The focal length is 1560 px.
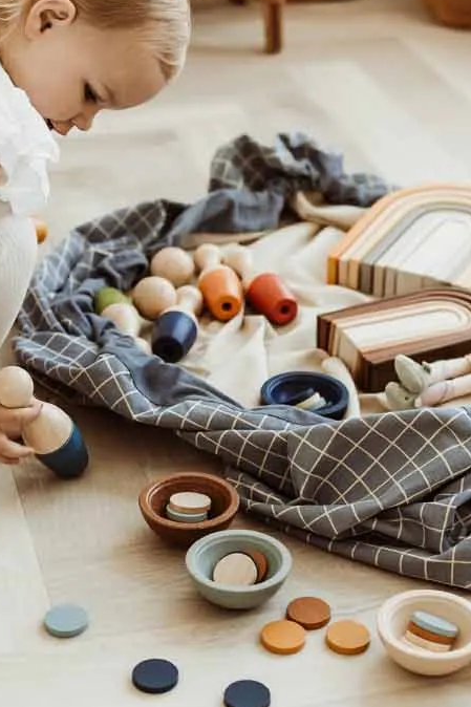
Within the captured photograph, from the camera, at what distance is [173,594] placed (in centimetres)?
153

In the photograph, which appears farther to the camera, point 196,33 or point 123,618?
point 196,33

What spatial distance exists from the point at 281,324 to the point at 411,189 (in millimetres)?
344

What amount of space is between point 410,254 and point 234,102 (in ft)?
2.58

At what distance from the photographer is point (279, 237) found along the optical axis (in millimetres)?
2204

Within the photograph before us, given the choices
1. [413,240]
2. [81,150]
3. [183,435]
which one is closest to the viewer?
[183,435]

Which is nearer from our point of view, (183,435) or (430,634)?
(430,634)

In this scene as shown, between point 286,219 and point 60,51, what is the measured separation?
73 cm

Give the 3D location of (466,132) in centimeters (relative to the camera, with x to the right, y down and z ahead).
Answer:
(39, -37, 261)

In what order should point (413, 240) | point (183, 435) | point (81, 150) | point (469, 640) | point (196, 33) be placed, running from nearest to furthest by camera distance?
point (469, 640) → point (183, 435) → point (413, 240) → point (81, 150) → point (196, 33)

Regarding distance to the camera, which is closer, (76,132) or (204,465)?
(204,465)

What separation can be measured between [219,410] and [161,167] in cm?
86

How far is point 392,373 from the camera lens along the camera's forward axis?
1.84 metres

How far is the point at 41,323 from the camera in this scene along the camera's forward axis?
1917 millimetres

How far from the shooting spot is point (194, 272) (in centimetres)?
208

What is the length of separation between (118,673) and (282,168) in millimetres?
1022

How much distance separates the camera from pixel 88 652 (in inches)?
57.0

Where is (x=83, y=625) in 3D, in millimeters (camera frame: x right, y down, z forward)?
(-142, 255, 1468)

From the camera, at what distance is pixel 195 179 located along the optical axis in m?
2.43

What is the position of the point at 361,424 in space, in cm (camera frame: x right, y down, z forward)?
(13, 7, 162)

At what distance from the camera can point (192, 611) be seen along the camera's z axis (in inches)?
59.3

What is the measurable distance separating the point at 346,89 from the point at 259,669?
5.17 ft

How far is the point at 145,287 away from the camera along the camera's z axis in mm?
1986
